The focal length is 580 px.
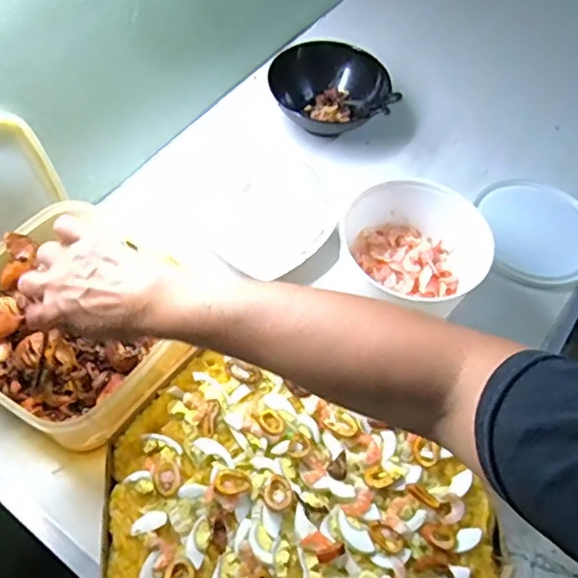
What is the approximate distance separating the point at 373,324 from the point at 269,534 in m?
0.264

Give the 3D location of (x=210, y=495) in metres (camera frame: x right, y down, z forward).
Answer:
(-0.072, 0.187, 0.528)

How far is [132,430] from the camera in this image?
22.09 inches

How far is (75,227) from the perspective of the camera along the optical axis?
1.450 ft

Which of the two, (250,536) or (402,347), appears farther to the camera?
(250,536)

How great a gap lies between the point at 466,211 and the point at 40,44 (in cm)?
47.7

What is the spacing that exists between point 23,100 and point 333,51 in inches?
17.72

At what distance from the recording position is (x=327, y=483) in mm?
540

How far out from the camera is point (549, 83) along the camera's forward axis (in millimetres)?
1352

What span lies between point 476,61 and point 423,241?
917 mm

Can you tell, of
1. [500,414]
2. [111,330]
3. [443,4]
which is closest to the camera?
[500,414]

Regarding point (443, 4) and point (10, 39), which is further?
point (443, 4)

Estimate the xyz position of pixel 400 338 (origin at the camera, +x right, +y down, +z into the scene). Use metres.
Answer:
(0.064, 0.029, 0.342)

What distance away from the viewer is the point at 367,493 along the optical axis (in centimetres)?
54.0

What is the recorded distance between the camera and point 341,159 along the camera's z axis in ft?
2.657

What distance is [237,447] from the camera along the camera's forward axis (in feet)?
1.841

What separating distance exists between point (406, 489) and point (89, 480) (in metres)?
0.304

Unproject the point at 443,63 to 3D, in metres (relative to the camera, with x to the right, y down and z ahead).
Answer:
(0.383, -0.559, 1.457)

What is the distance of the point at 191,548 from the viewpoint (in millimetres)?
507

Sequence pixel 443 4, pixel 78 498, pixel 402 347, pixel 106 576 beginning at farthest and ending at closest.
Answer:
pixel 443 4 > pixel 78 498 > pixel 106 576 > pixel 402 347

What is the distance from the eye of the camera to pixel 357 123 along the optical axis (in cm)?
79.3

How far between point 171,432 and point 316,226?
0.313m
